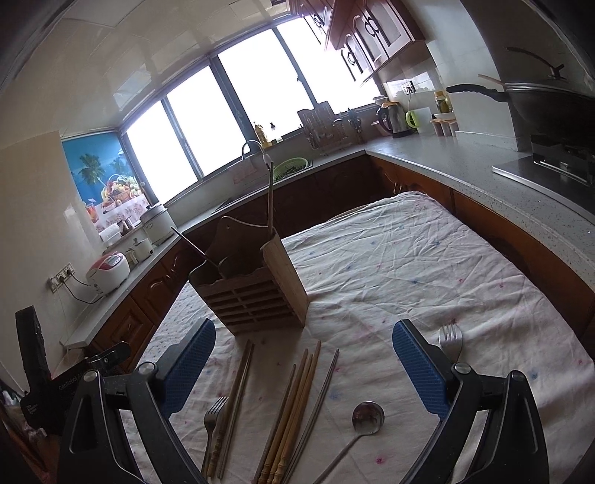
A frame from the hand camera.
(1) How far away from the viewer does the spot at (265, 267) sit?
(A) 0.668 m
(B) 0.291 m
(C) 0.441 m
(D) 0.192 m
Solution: B
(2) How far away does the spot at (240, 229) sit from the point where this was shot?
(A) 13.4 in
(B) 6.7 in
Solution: A
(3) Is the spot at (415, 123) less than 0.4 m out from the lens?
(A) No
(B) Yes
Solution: A
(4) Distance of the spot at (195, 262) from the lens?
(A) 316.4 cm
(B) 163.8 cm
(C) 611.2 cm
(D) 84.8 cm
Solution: B
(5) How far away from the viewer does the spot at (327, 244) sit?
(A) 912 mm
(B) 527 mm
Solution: B
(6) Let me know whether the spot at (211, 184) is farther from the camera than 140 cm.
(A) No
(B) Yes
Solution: B
